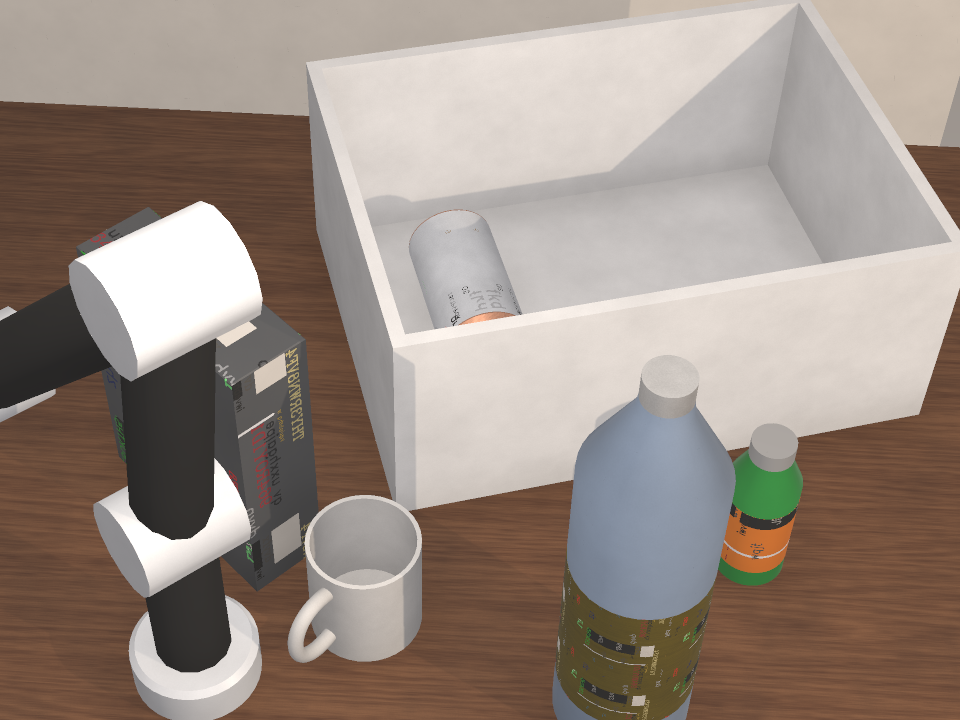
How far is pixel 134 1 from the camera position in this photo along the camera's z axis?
157.7cm

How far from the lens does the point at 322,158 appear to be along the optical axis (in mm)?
1280

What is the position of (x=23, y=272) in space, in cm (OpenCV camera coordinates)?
(-36.3, -6.9, 136.3)

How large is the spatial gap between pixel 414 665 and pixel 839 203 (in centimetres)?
50.2

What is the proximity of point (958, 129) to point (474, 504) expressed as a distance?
1.90 metres

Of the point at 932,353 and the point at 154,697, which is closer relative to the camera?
the point at 154,697

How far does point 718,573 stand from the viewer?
1180mm

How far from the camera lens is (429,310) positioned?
4.244ft

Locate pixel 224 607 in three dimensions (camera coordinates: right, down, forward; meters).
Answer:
(-0.158, 0.153, 1.060)

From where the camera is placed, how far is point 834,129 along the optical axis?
4.331 feet

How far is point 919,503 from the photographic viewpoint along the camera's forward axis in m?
1.23

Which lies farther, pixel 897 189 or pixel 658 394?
pixel 897 189

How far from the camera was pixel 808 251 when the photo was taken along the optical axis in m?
1.40

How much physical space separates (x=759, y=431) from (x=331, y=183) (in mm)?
368

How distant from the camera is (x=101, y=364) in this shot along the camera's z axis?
0.88 metres

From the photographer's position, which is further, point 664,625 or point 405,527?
point 405,527

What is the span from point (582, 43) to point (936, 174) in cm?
35.6

